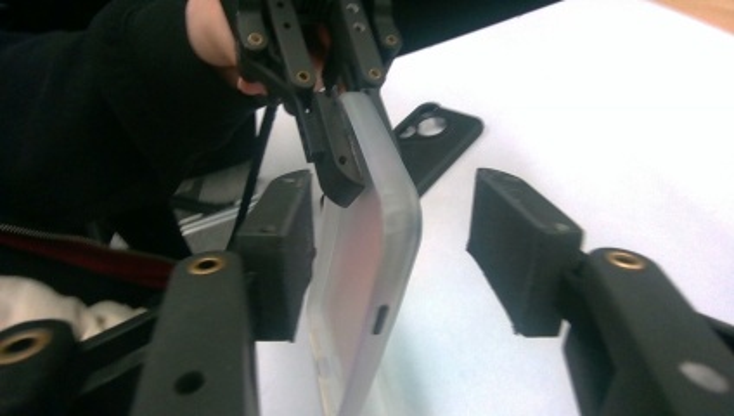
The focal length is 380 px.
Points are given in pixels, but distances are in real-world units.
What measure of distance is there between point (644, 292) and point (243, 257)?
7.4cm

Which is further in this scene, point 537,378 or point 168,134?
point 168,134

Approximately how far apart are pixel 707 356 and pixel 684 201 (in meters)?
0.271

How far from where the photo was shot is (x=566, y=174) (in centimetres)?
30.3

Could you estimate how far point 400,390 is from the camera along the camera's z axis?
227 mm

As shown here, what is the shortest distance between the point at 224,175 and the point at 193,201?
0.557 feet

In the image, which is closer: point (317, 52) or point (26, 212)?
point (317, 52)

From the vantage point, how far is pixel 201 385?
5.0cm

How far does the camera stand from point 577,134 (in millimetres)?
328

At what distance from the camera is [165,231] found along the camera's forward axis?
0.416 metres

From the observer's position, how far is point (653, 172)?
0.282 meters

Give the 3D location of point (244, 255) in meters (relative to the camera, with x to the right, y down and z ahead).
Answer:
(-0.024, 0.010, 0.075)

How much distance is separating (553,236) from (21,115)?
35.4 cm

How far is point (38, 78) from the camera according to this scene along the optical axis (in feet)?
0.879

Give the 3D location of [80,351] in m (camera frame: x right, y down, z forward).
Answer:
(-0.048, 0.024, 0.062)

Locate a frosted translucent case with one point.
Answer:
(367, 260)

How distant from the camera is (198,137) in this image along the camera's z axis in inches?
10.85
